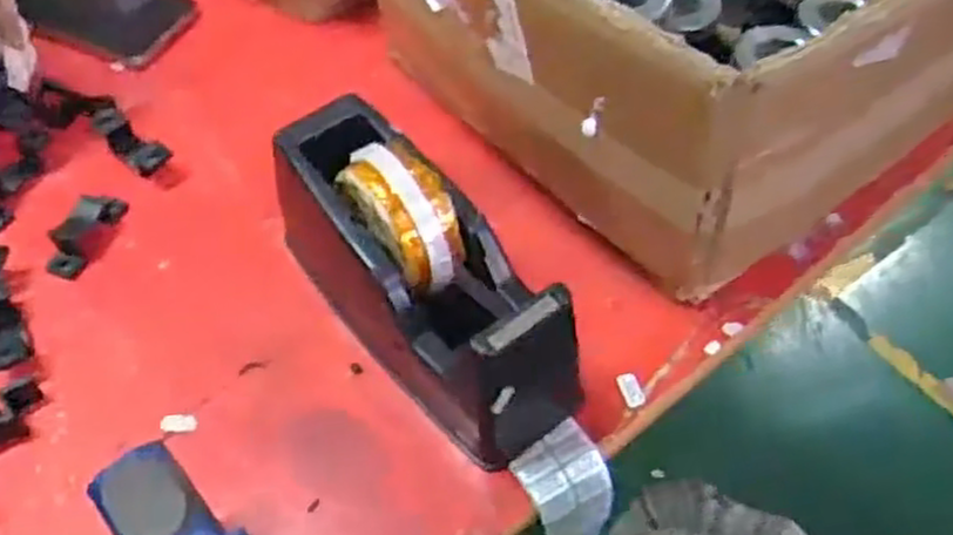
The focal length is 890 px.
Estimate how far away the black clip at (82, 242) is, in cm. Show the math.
Endpoints: (107, 196), (50, 273)
Real size ~ 6.0 cm
Size in the image = sqrt((107 - 50)**2 + (273 - 196)**2) = 96 px
Depth = focal length * real size / size in the image = 890 * 6.0 / 96 = 55.6 cm
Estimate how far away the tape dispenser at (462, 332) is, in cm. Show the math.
Endpoints: (279, 128), (567, 418)
Real size ~ 21.9 cm
Size in the image = sqrt((567 - 279)**2 + (418 - 128)**2) = 409 px
Depth = focal length * real size / size in the image = 890 * 21.9 / 409 = 47.7 cm
